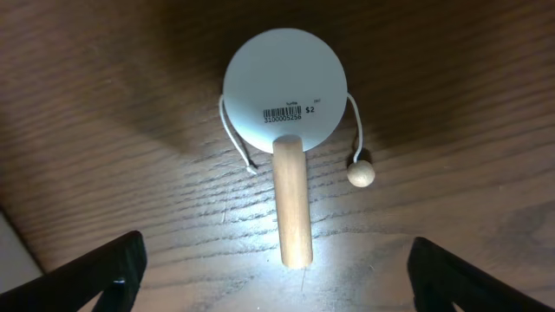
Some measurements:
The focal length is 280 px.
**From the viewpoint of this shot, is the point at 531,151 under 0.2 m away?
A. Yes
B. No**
A

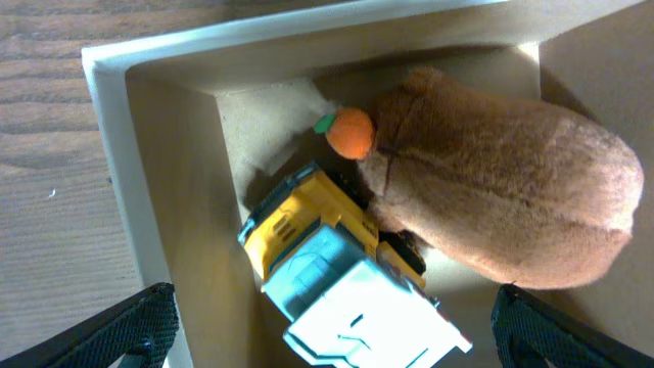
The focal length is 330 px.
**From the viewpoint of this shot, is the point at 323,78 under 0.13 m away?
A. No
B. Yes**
A

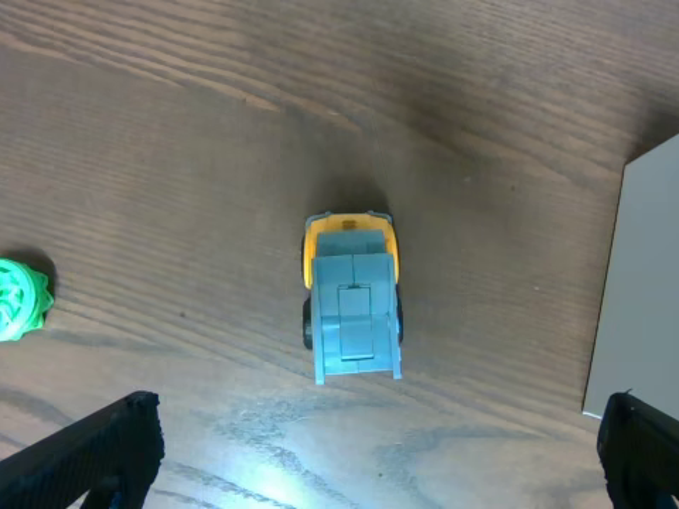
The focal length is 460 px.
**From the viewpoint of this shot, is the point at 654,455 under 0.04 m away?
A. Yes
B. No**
B

